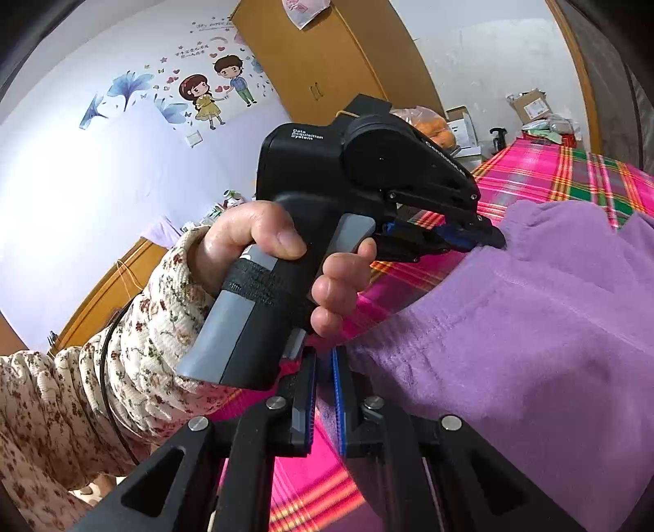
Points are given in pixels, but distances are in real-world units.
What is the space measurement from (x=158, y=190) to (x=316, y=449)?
1.549 m

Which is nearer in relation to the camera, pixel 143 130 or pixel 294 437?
pixel 294 437

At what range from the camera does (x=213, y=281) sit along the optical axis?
130 millimetres

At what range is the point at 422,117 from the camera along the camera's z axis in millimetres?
741

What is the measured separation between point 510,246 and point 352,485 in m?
0.219

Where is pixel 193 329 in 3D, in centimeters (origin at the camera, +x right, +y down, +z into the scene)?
(-7.3, 2.5, 12.6)

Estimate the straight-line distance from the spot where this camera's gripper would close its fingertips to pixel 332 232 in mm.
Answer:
65

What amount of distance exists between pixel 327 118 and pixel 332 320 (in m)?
1.494

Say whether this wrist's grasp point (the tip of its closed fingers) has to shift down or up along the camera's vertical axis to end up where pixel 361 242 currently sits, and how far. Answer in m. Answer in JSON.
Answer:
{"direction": "up", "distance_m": 0.060}

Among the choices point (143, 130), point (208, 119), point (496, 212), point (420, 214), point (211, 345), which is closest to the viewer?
point (211, 345)

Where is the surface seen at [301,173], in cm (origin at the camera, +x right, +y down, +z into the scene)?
(-1.2, -5.9, 12.3)

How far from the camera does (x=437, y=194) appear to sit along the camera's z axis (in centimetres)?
14.0

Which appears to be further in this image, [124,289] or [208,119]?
[208,119]

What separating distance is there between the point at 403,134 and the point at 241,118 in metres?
1.649

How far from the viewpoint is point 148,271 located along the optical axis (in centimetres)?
111.8

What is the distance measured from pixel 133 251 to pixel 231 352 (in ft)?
4.634

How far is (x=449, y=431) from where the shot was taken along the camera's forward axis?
0.060 metres

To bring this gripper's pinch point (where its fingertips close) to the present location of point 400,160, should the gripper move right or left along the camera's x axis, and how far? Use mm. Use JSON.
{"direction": "right", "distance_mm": 40}

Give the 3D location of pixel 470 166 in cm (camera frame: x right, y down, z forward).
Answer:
(78.1, -63.4, 106.8)

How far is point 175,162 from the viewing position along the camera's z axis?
116.4 centimetres

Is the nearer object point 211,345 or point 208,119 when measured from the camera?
point 211,345

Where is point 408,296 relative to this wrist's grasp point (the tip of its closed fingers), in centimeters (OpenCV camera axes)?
(7.5, -2.7, 8.9)

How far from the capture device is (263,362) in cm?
10.3

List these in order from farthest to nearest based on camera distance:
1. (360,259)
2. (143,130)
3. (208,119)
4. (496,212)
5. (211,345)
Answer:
(208,119) → (143,130) → (496,212) → (360,259) → (211,345)

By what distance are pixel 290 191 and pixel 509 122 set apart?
1.556 metres

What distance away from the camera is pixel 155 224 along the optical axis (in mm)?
1124

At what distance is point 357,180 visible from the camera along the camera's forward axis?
0.422 feet
